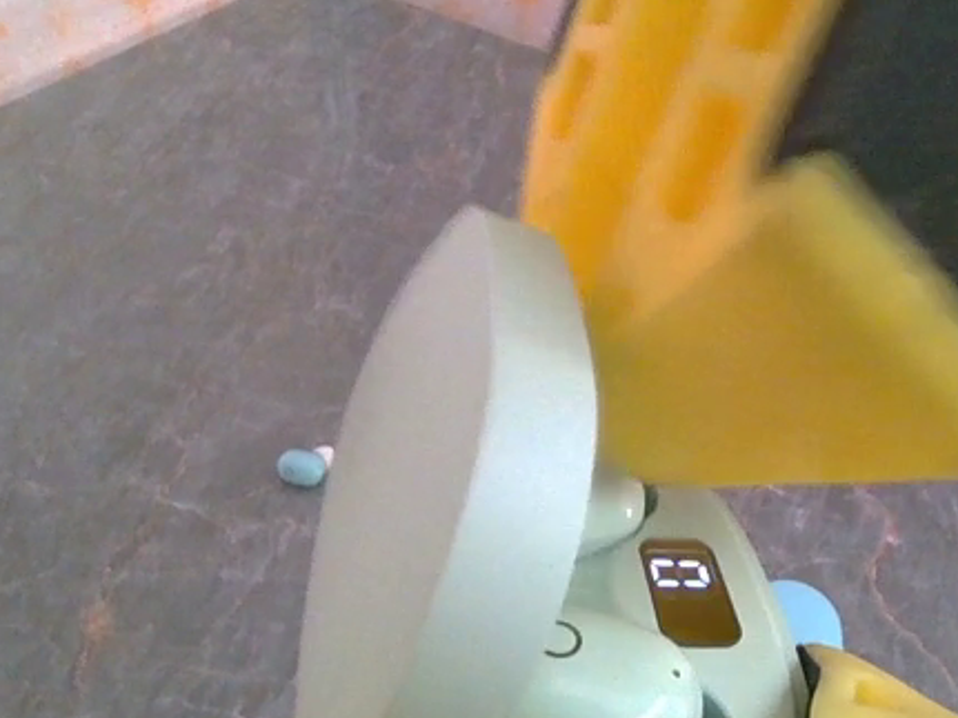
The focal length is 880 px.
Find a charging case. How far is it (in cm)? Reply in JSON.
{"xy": [445, 574], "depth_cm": 5.3}
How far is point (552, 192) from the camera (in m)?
0.10
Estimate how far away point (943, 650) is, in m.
0.39
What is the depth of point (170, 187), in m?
0.55
